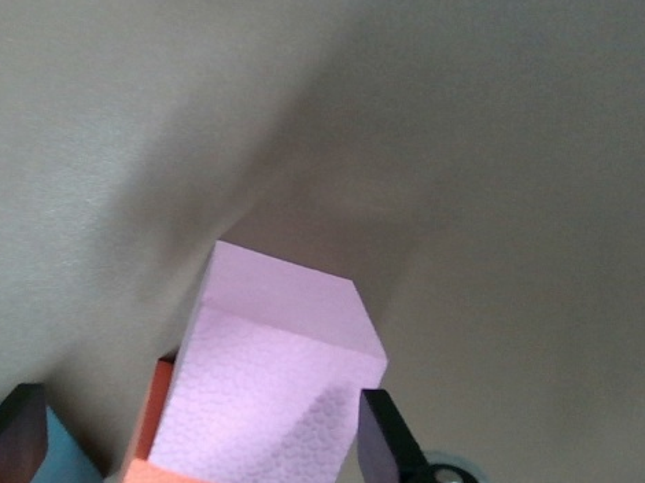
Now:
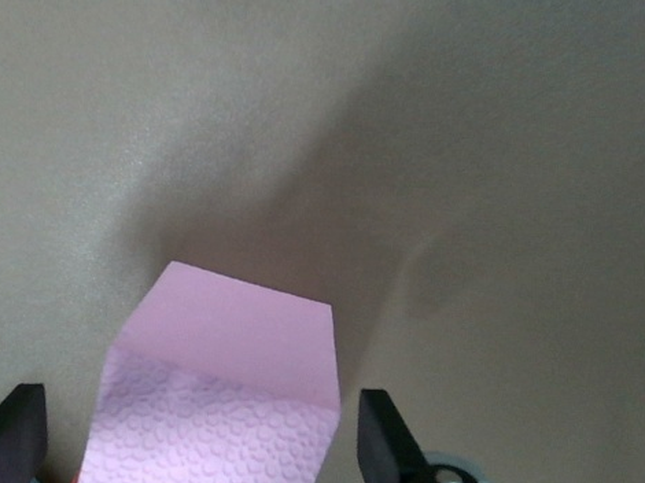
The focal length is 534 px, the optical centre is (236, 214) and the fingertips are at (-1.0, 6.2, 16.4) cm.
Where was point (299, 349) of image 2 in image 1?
[342, 313]
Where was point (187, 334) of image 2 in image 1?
[255, 299]
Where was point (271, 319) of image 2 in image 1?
[311, 289]
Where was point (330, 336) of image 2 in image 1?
[359, 305]
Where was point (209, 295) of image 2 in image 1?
[258, 270]
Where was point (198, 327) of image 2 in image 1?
[261, 294]
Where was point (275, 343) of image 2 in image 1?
[322, 308]
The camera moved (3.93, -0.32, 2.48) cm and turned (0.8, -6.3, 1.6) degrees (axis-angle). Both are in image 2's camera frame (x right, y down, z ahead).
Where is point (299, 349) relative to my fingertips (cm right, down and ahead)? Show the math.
Same point in image 1: (342, 313)
Lens distortion: small
With the camera's turn undone = (342, 313) rotated by (-0.8, 6.3, -1.6) degrees = (408, 320)
Shift in x = 408 - 299 = 109 px
Pixels from centre = 408 - 236 = 172 px
Depth = (focal length * move right - pixels from centre * move ahead) / shift = (534 * 3.93 - 172 * 2.48) / 109 = (2098.62 - 426.56) / 109 = 1672.06 / 109 = 15.3 cm
Right of the camera = (x - centre x) * depth / focal length = (299 - 236) * 15.3 / 534 = 1.8 cm
Down from the camera = (y - centre y) * depth / focal length = (349 - 214) * 15.3 / 534 = 3.9 cm
Offset = (right, down, depth) - fingertips = (1.8, 3.9, 15.3) - (-1.0, 6.2, 16.4) = (2.8, -2.3, -1.1) cm
Is that point where the fingertips would close? no
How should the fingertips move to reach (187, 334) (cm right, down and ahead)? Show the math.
Same point in image 1: (255, 299)
Lens distortion: small
With the camera's turn undone = (255, 299) rotated by (-0.8, 6.3, -1.6) degrees = (317, 306)
Shift in x = 317 - 187 = 130 px
Pixels from centre = 317 - 236 = 81 px
Depth = (focal length * move right - pixels from centre * move ahead) / shift = (534 * 3.93 - 81 * 2.48) / 130 = (2098.62 - 200.88) / 130 = 1897.74 / 130 = 14.6 cm
Right of the camera = (x - centre x) * depth / focal length = (187 - 236) * 14.6 / 534 = -1.3 cm
Down from the camera = (y - centre y) * depth / focal length = (334 - 214) * 14.6 / 534 = 3.3 cm
Offset = (right, down, depth) - fingertips = (-1.3, 3.3, 14.6) - (-1.0, 6.2, 16.4) = (-0.3, -2.9, -1.8) cm
Is that point where the fingertips would close? no
